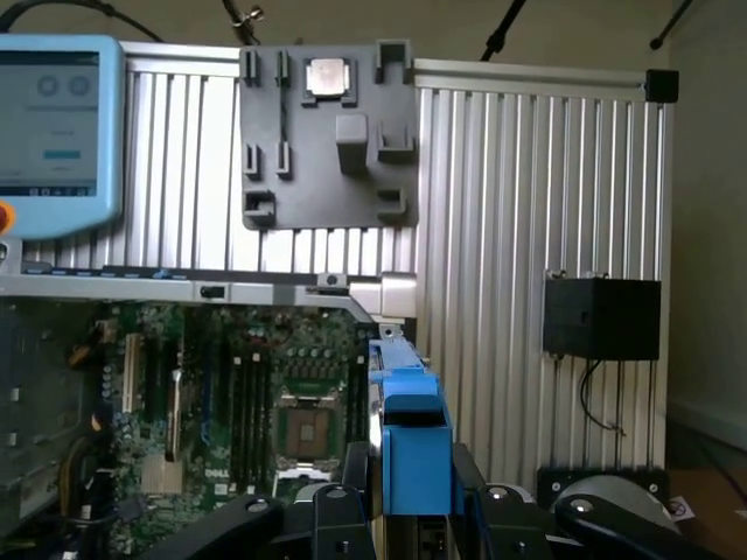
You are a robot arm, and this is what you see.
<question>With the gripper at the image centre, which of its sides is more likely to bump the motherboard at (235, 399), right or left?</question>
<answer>left</answer>
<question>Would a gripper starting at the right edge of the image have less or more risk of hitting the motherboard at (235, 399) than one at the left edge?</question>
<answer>less</answer>
